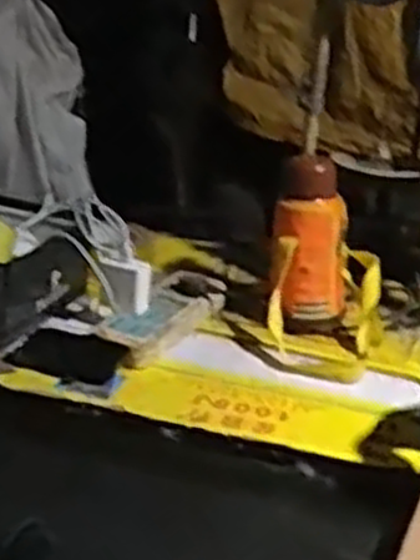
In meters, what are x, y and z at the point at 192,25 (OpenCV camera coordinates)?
(-0.048, -0.706, 2.632)

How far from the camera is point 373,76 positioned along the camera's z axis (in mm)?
2428

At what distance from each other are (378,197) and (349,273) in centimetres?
22.0

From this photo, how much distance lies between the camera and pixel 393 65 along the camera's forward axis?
7.775 ft

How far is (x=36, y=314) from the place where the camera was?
1.12 metres

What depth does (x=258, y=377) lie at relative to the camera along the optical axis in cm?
104.3

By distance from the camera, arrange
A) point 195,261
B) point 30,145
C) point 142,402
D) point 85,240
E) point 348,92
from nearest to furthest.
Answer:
point 142,402
point 85,240
point 195,261
point 30,145
point 348,92

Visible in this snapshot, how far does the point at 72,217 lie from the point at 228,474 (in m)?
0.41

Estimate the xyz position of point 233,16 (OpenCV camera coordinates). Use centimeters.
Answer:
(6.5, -71.6, 257.9)

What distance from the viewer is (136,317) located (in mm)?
1106

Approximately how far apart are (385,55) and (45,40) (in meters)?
0.87

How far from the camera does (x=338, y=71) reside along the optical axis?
8.057 ft

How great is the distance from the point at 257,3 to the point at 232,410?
6.010 feet

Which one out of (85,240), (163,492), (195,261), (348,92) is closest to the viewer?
(163,492)

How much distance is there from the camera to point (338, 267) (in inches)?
45.39

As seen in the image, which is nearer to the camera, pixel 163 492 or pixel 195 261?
pixel 163 492

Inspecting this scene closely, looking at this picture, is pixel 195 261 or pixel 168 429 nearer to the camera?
pixel 168 429

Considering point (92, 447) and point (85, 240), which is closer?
point (92, 447)

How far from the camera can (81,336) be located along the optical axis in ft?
3.52

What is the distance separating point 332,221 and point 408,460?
321 mm

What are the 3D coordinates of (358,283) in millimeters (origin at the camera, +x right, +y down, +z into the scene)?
(186, 4, 1212)

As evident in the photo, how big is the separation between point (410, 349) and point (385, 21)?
1.36m

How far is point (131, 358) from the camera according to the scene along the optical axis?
3.412 feet
